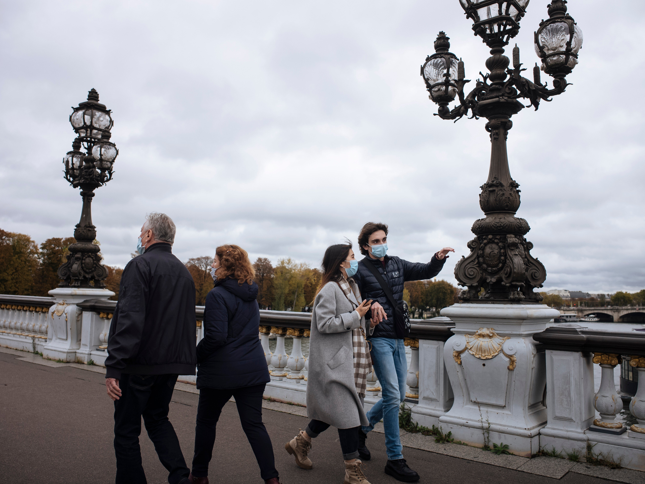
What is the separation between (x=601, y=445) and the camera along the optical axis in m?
4.17

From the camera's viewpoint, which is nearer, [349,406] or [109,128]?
[349,406]

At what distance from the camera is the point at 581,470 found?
4.01 m

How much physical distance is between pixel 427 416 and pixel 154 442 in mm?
2857

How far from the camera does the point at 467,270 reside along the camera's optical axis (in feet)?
16.6

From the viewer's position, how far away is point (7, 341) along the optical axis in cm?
1211

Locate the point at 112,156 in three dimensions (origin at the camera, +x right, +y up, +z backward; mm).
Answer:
(-4373, 1766, -10430)

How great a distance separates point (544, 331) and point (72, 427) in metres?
4.84

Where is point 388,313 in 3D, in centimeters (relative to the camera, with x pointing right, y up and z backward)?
(56, -60, -422)

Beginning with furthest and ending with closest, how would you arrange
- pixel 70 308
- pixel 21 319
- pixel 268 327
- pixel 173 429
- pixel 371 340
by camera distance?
pixel 21 319
pixel 70 308
pixel 268 327
pixel 371 340
pixel 173 429

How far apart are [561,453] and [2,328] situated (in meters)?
13.2

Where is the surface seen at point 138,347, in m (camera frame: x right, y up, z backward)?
(-1.18, -0.68, -3.22)

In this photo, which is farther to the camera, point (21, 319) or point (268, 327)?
point (21, 319)

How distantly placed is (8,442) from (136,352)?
8.27 feet

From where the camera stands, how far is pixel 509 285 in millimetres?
4829

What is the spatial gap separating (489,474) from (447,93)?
3889 mm

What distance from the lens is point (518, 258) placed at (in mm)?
4817

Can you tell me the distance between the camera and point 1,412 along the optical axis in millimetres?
5772

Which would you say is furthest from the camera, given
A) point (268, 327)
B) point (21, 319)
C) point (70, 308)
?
point (21, 319)

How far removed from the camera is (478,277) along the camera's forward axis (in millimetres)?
4973

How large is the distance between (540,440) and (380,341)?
1.78 metres

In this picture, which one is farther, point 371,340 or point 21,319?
point 21,319

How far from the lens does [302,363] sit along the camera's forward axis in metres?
6.62
